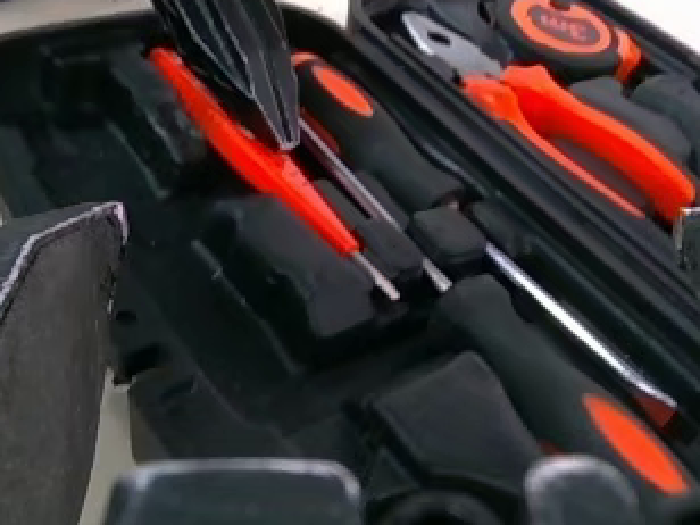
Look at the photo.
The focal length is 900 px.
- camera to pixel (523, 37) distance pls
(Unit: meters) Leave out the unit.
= 0.366
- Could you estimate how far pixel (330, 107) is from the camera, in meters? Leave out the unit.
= 0.293
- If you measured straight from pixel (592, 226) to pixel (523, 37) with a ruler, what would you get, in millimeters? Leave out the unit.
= 123
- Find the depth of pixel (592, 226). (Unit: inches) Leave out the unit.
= 10.8
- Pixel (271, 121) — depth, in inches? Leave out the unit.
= 10.5
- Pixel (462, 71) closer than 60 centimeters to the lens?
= yes
